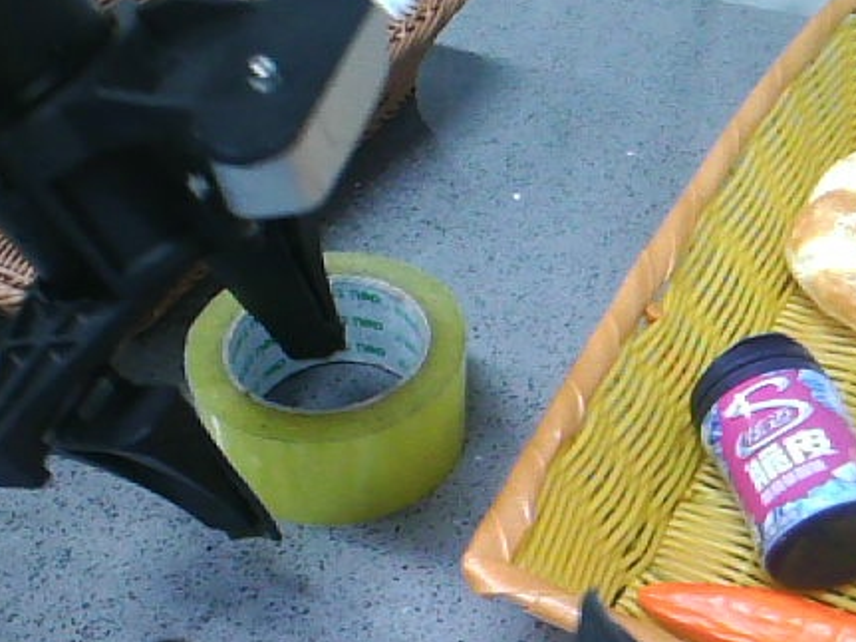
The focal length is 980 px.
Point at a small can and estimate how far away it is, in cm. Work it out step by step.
Location: (825, 517)
Endpoints: (738, 500), (853, 426)
Apparent size = sqrt((853 - 738)^2 + (500 - 426)^2) = 137 px
Real size ≈ 4.3 cm
Distance from the camera = focal length * real size / apparent size = 980 * 4.3 / 137 = 30.8 cm
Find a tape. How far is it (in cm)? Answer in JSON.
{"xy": [362, 460], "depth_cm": 35.6}
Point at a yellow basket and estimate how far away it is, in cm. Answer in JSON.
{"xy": [614, 503], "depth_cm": 33.4}
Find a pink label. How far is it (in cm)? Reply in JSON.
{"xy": [785, 438], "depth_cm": 32.3}
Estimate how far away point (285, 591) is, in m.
0.361
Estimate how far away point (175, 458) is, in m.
0.285
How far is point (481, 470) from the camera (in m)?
0.395
